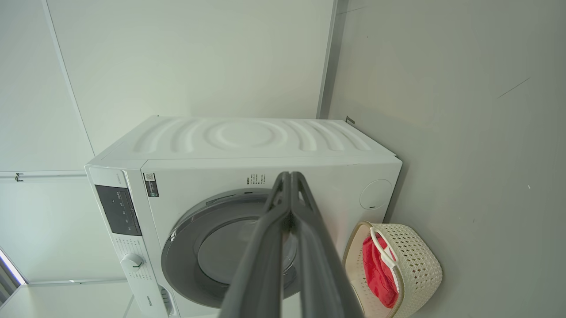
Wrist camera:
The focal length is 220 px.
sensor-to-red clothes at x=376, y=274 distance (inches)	23
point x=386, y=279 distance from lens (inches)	22
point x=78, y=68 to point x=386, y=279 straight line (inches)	56
